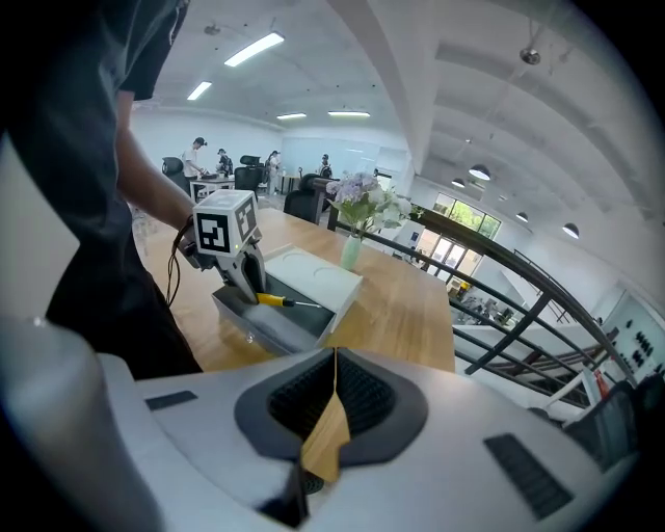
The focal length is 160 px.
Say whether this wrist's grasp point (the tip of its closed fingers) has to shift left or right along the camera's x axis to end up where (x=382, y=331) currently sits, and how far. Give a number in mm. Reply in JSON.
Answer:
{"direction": "right", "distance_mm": 128}

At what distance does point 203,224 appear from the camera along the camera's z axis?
16.9 centimetres

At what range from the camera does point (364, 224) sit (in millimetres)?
465

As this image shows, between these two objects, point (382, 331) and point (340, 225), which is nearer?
point (382, 331)

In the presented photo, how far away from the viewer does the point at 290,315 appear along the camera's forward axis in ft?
1.098

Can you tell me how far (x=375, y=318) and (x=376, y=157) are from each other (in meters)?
5.325

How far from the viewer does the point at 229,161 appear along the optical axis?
3.524m

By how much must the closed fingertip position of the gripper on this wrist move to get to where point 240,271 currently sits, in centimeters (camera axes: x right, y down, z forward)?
(-15.3, -4.7, 13.9)

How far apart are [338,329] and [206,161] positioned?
19.176ft

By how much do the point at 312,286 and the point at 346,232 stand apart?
2.433 ft

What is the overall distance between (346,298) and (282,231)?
0.578 m

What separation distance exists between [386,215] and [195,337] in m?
0.516

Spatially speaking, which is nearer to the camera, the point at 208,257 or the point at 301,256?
the point at 208,257

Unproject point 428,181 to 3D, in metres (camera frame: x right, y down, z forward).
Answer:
(3.336, -3.065, 4.648)

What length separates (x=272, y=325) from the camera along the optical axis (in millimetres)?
306

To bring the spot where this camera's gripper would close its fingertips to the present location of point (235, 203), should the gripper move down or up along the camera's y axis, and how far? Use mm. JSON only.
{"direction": "up", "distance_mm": 138}

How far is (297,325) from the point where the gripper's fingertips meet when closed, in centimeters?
23.2

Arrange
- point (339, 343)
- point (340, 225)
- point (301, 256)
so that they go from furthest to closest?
point (340, 225)
point (301, 256)
point (339, 343)

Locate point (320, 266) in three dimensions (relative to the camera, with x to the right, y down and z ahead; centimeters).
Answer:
(-3.7, -0.4, 41.8)

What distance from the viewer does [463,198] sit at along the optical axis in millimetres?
4301

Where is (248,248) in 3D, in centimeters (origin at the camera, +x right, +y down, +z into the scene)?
(-15.7, -3.5, 26.8)

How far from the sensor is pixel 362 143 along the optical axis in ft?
13.452

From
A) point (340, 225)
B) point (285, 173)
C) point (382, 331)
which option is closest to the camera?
point (382, 331)

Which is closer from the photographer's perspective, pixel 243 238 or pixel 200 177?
pixel 243 238

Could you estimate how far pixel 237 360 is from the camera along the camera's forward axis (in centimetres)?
23.5

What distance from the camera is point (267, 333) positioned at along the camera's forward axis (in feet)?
0.946

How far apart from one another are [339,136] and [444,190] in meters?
4.001
